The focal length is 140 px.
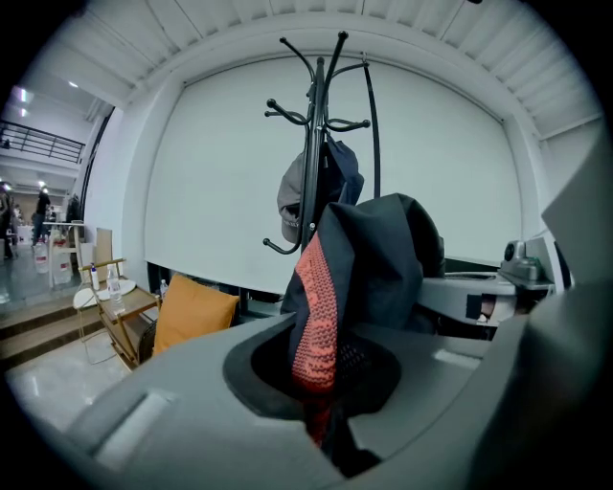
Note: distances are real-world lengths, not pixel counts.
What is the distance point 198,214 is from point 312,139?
81.9 centimetres

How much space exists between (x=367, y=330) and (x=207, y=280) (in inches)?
39.46

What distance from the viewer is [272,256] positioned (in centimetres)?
72.9

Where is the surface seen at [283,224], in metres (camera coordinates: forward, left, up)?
(0.450, 0.072, 0.060)

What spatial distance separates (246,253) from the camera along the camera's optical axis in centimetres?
74.0

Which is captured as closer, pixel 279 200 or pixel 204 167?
pixel 279 200

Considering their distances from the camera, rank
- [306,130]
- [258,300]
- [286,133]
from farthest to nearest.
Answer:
1. [258,300]
2. [286,133]
3. [306,130]

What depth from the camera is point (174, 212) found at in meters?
0.780

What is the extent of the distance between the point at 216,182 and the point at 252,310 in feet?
3.212

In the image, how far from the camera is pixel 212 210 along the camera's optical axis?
0.751m

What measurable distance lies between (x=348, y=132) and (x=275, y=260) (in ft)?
2.660

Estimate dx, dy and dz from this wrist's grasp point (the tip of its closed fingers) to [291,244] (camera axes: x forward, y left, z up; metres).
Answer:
(0.608, 0.084, 0.048)

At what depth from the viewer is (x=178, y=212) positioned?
0.777m

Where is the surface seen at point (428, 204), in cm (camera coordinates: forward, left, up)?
(65.1, -67.8, 21.8)

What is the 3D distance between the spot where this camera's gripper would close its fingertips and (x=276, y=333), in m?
0.044

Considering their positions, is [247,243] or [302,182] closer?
[302,182]

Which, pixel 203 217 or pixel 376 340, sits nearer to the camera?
pixel 376 340

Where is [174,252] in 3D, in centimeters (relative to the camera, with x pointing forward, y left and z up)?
(78.9, 90.7, -6.1)

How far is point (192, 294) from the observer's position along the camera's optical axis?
0.543 meters

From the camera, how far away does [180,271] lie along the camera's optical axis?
0.789m

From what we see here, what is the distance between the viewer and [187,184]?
76.5 cm

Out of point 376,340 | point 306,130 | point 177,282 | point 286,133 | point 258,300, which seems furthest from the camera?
point 258,300

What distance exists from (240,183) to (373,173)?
2.347 feet

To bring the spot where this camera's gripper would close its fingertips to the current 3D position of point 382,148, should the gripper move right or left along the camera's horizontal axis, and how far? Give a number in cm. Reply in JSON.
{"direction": "right", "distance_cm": 41.2}

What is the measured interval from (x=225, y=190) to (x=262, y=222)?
12.11 inches

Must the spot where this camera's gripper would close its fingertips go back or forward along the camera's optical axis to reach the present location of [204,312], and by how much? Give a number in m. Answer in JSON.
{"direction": "forward", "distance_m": 0.387}

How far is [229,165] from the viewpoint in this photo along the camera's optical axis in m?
0.733
